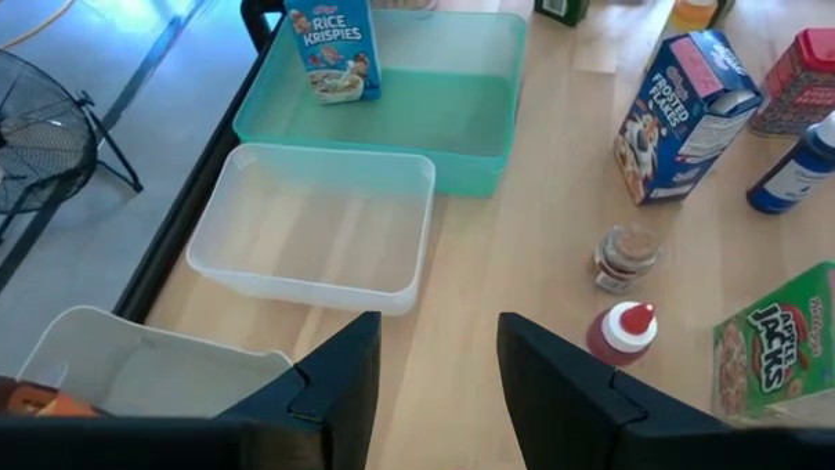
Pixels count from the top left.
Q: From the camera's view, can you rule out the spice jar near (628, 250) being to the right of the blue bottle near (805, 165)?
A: yes
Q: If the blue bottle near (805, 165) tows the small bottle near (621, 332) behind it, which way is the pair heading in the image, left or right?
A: right
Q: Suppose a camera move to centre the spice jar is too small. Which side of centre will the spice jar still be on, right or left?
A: right
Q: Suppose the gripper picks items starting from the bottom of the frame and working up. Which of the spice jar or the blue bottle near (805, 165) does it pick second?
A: the blue bottle
